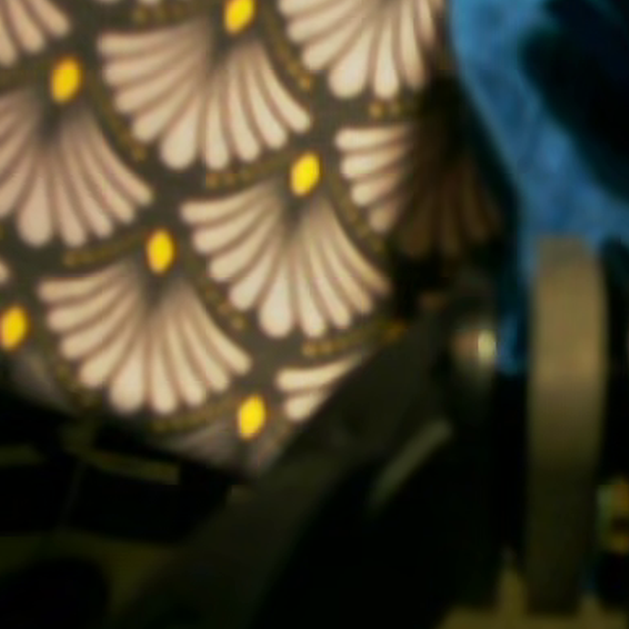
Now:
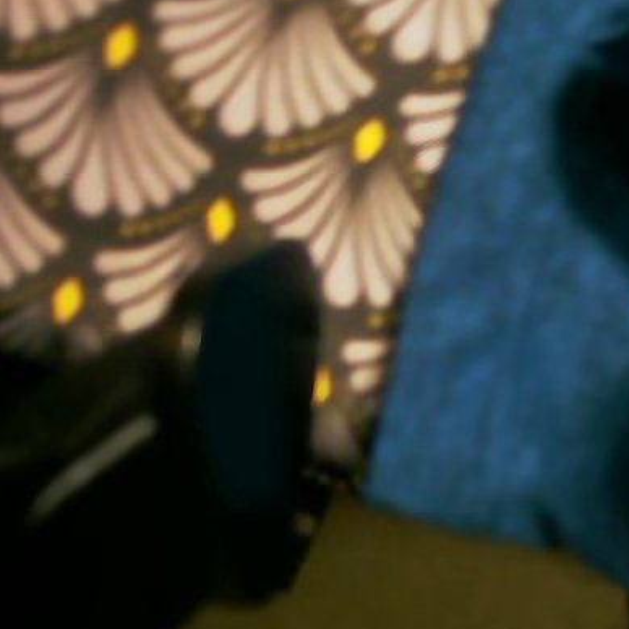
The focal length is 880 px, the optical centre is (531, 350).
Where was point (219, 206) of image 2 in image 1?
[159, 237]
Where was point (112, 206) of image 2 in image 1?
[56, 236]
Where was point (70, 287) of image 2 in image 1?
[15, 314]
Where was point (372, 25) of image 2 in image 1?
[309, 61]
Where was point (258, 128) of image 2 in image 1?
[198, 162]
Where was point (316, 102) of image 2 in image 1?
[254, 137]
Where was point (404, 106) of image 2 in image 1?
[339, 140]
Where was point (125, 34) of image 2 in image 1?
[70, 69]
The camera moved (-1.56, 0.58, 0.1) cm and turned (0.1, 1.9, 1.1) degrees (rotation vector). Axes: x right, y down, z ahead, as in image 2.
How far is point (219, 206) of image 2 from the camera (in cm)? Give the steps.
In image 1: (159, 237)
Lens distortion: small
With the camera's turn undone = (159, 237) rotated by (-0.1, -1.9, -1.1) degrees = (122, 244)
Shift in x = 122 - 219 = -97 px
Pixels from centre = 122 - 531 = -409 px
Depth = (focal length × move right - pixels from centre × move ahead) / shift = (880 × (-1.56) - (-409) × 0.1) / (-97) = (-1372.8 - (-40.9)) / (-97) = -1331.9 / (-97) = 13.7 cm
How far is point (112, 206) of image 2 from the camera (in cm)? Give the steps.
In image 1: (56, 236)
Lens distortion: small
With the camera's turn undone = (56, 236) rotated by (-0.1, -1.9, -1.1) degrees = (16, 245)
Shift in x = 16 - 112 = -96 px
Pixels from centre = 16 - 531 = -515 px
Depth = (focal length × move right - pixels from centre × move ahead) / shift = (880 × (-1.56) - (-515) × 0.1) / (-96) = (-1372.8 - (-51.5)) / (-96) = -1321.3 / (-96) = 13.8 cm
